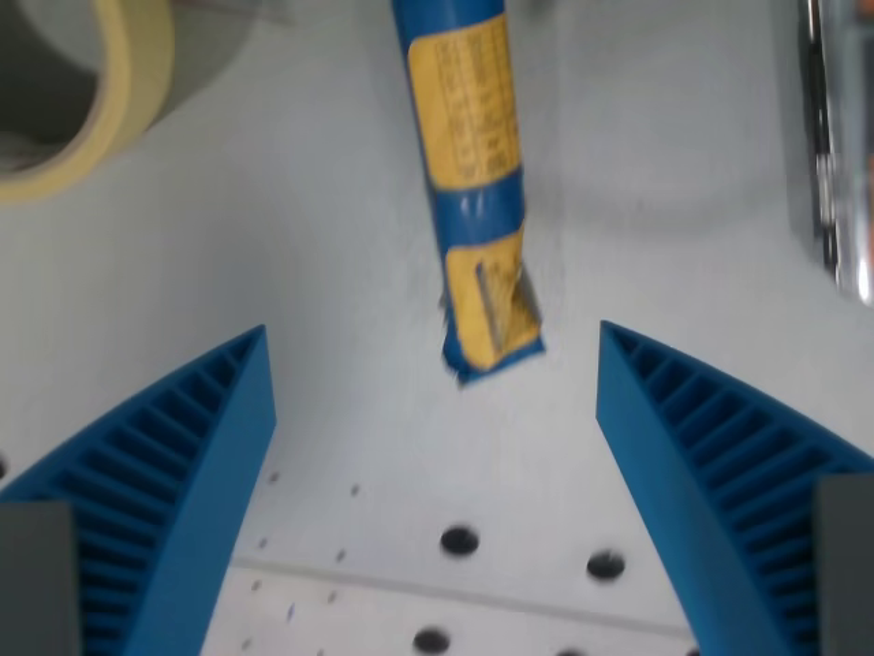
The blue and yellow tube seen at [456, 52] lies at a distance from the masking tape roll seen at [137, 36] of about 9.7 cm.
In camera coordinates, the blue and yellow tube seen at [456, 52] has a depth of 26.0 cm.
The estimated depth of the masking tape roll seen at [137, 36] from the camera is 25.3 cm.
